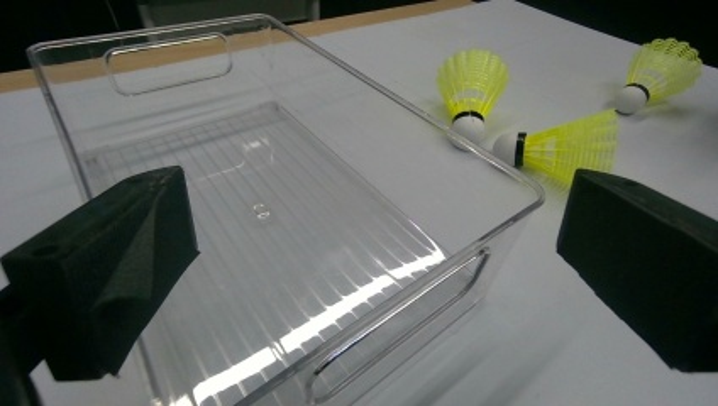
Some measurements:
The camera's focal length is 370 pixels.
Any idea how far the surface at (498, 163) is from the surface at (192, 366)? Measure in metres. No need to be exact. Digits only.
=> 0.17
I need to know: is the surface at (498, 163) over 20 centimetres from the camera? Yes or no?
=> no
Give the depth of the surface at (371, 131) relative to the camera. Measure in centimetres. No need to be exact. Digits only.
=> 24
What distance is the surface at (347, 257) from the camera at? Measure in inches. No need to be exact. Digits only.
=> 9
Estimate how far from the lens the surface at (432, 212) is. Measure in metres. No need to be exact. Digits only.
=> 0.25
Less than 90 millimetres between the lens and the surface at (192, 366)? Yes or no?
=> no
